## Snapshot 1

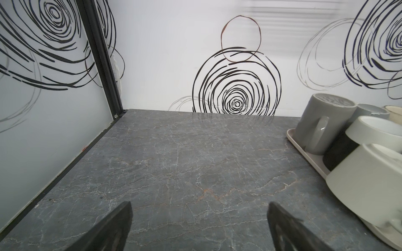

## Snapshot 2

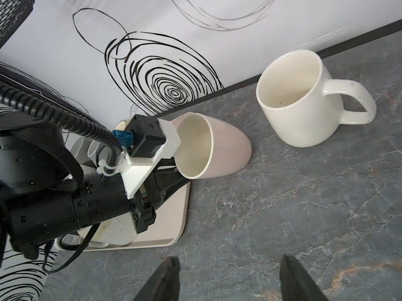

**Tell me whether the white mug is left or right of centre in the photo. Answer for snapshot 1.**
right

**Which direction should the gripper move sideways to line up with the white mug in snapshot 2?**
right

